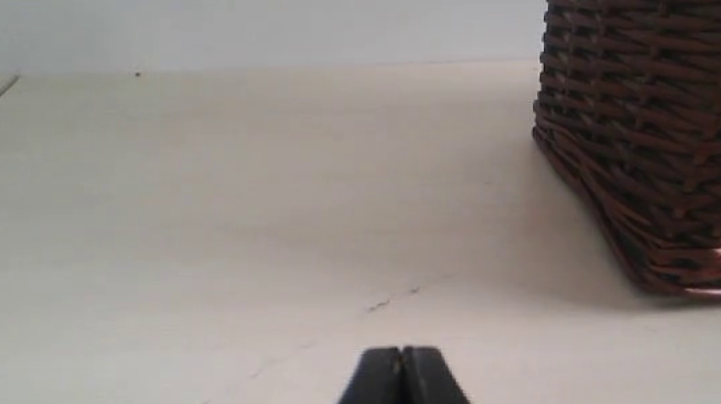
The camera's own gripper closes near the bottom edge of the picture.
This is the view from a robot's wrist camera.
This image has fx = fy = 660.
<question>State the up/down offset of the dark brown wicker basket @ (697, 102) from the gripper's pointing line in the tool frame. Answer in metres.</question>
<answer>up: 0.008 m</answer>
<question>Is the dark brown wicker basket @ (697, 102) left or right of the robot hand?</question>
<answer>right</answer>
